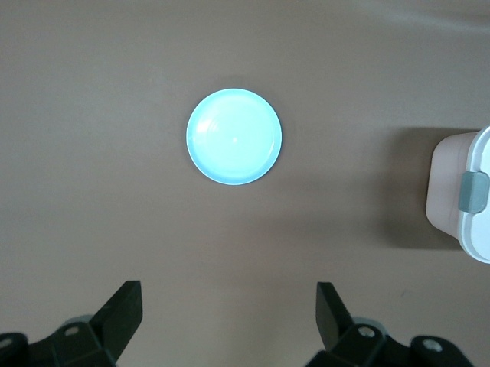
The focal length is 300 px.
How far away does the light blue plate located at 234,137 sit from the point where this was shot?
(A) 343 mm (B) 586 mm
(B) 586 mm
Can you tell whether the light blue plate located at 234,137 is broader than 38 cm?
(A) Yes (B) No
(B) No
